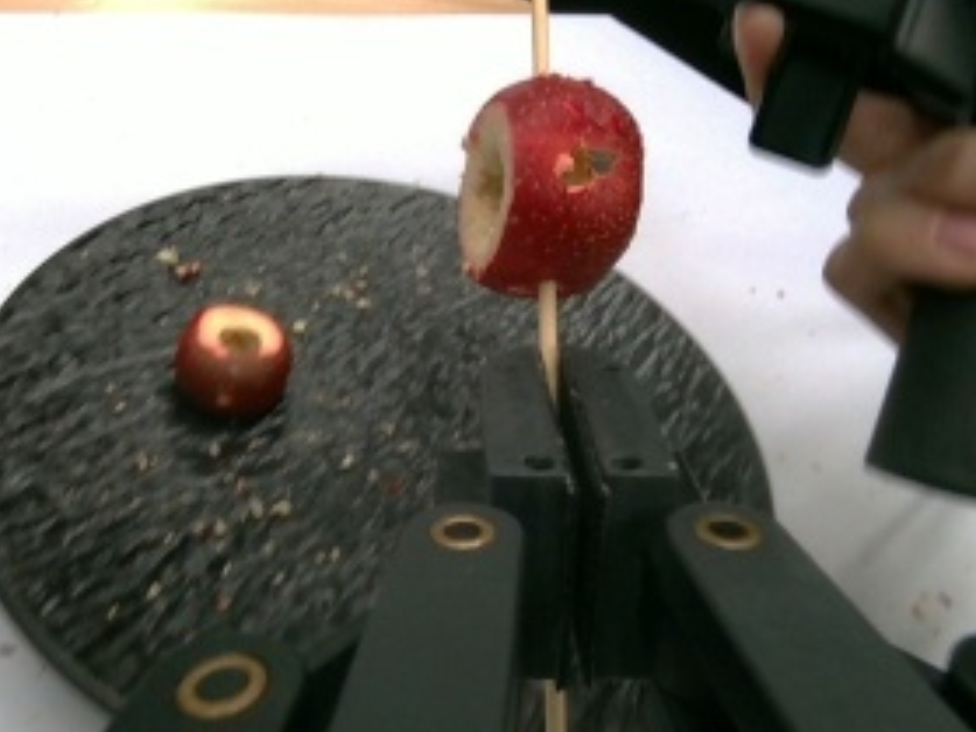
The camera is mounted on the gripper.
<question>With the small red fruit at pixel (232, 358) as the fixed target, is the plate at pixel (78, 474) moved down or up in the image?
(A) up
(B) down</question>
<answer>A</answer>
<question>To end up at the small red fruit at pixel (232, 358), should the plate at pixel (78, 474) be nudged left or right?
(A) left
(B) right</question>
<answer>B</answer>
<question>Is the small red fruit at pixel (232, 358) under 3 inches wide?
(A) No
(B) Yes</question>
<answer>B</answer>
